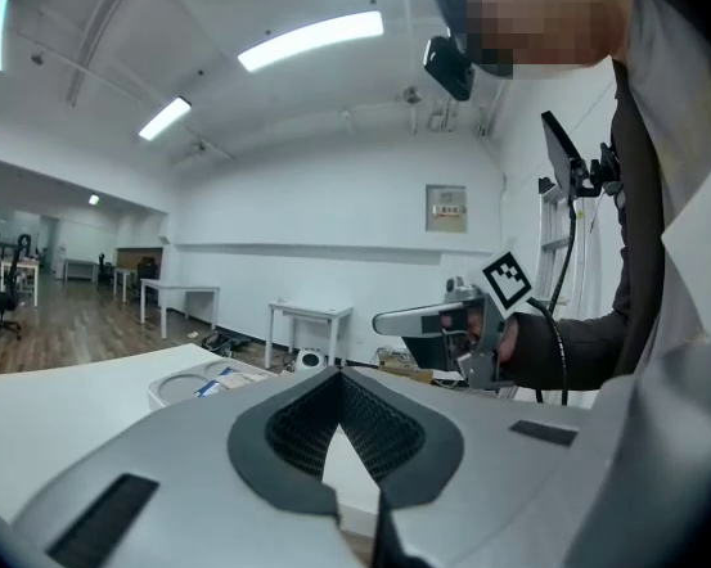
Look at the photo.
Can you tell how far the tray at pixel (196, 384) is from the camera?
About 0.25 meters.
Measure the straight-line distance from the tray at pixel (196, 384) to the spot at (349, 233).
About 2.12 meters.
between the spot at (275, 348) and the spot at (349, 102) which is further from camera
The spot at (275, 348).
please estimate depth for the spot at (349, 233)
About 2.21 meters.
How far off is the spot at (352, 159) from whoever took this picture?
About 2.20 meters.
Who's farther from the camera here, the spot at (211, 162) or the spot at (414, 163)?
The spot at (211, 162).
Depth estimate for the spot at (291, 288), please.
About 2.47 meters.
